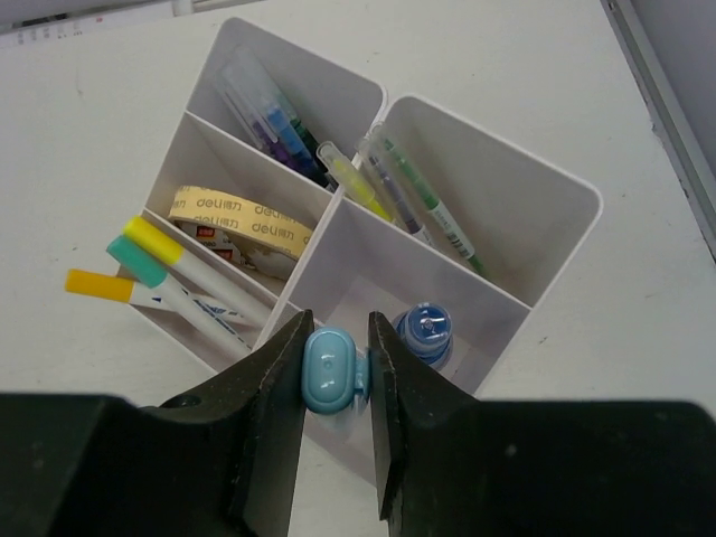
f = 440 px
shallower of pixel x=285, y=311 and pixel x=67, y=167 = Pixel x=285, y=311
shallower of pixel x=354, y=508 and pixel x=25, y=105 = Pixel x=354, y=508
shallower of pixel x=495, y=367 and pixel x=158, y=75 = Pixel x=495, y=367
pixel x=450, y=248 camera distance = 24.0 centimeters
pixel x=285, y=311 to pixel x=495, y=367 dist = 9.7 centimeters
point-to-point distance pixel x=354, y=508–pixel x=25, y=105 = 42.1 centimeters
